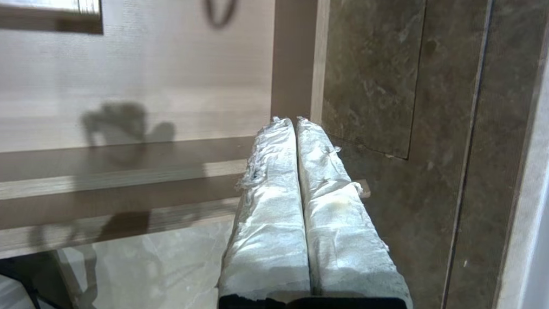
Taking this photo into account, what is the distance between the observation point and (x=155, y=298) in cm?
81.3

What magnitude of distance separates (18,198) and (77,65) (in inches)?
7.08

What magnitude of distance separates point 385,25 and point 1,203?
497mm

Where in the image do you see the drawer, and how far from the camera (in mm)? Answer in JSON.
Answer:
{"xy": [131, 63], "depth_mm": 450}

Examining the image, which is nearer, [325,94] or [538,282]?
[538,282]

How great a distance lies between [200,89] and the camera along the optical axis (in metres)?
0.498

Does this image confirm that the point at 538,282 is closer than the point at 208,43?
Yes

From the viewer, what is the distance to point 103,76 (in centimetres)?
43.9

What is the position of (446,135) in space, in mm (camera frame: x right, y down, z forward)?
(205, -23, 422)

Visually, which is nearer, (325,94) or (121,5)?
(121,5)

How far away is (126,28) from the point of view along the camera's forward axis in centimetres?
43.8

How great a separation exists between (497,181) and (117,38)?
473mm

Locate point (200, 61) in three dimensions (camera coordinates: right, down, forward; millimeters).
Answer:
(-105, -131, 489)

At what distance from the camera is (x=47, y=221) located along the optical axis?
29.1 cm

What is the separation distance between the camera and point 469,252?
40.9cm

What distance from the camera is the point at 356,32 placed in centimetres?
54.0

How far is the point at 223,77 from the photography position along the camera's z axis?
509mm

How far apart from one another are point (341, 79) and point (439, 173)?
230 mm
